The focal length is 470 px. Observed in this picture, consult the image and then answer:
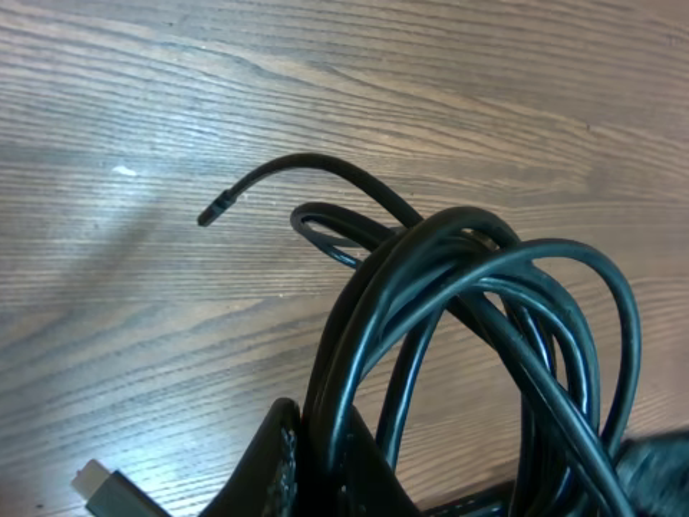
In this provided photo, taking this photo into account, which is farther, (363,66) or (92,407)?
(363,66)

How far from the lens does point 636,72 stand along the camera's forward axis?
509 millimetres

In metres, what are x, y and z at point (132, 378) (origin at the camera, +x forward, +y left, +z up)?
(0.281, 0.131, -0.074)

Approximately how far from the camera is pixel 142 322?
0.921 ft

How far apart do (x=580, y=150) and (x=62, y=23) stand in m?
0.453

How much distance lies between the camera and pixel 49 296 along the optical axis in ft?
0.831

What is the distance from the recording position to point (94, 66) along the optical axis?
0.252 meters

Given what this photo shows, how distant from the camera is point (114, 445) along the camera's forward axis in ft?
0.918

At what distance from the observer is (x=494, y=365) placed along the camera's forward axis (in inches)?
17.59

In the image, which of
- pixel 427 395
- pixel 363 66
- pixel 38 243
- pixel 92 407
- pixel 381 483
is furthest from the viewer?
pixel 427 395

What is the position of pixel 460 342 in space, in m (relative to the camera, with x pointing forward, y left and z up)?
(0.421, -0.102, -0.075)

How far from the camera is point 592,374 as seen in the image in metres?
0.116

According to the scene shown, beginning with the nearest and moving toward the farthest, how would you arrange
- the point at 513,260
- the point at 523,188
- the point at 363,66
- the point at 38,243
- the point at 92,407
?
the point at 513,260 → the point at 38,243 → the point at 92,407 → the point at 363,66 → the point at 523,188

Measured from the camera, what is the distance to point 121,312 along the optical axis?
0.274 metres

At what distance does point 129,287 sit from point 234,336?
0.248ft

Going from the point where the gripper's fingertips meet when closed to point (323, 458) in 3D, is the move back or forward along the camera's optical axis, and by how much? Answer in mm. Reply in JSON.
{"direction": "back", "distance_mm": 22}

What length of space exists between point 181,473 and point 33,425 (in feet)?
0.316

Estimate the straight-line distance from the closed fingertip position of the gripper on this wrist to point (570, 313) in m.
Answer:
0.065

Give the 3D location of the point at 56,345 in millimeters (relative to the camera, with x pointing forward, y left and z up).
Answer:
(258, 165, -50)

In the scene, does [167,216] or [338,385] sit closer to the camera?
[338,385]

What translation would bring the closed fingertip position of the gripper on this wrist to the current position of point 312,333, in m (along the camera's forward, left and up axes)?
(0.248, 0.019, -0.022)

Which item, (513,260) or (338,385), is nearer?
(338,385)

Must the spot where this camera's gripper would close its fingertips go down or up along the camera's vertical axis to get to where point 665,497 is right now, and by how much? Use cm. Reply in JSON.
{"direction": "down", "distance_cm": 3.8}

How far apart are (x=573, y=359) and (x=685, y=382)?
68.1cm

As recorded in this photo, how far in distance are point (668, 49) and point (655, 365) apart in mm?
375

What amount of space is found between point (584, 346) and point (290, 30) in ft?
0.906

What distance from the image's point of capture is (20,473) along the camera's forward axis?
10.05 inches
